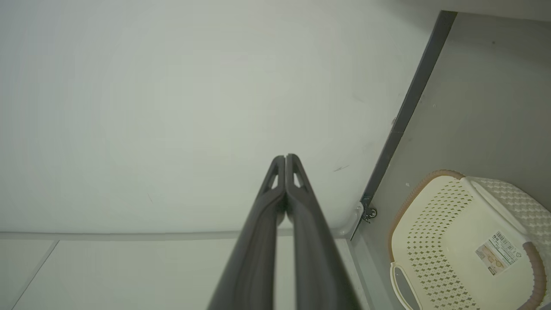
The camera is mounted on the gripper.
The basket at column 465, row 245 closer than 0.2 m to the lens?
No
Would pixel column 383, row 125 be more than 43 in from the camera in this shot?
No
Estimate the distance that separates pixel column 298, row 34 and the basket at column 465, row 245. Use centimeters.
59.9 cm
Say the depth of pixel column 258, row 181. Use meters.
0.740 m
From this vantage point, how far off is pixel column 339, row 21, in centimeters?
46.7 cm
